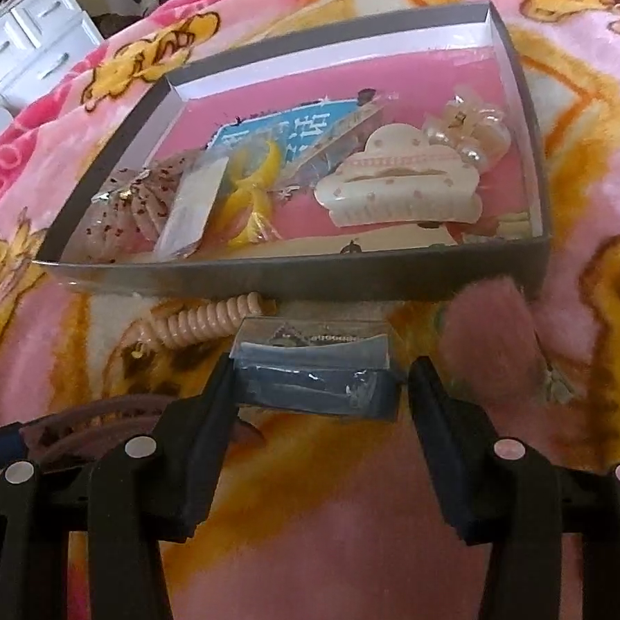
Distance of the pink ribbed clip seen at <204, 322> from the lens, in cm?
It's roughly 19.6 cm from the lens.

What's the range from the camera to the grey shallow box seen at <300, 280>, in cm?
Its depth is about 17.8 cm.

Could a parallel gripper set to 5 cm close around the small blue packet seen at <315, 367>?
yes

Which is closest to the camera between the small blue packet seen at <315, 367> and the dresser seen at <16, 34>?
The small blue packet is nearer.

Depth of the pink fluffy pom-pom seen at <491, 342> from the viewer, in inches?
About 5.2 in from the camera.

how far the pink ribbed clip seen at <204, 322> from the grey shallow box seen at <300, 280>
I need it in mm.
Best guess: 54 mm.

